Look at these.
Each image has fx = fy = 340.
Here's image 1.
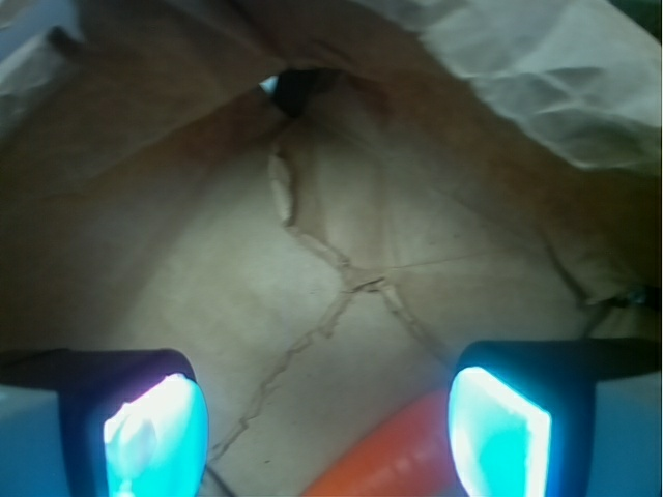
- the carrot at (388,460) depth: 126 mm
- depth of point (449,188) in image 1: 142 mm
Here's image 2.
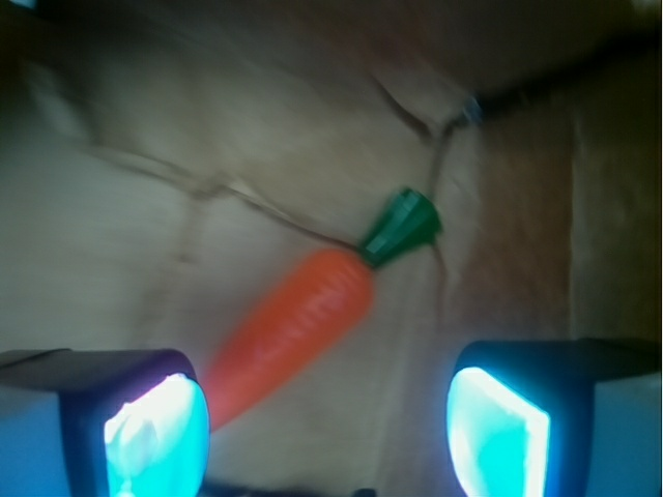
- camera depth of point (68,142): 114 mm
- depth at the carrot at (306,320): 121 mm
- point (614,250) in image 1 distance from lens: 104 mm
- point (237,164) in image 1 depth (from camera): 157 mm
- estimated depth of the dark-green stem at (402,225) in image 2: 128 mm
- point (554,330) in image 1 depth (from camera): 126 mm
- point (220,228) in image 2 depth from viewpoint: 127 mm
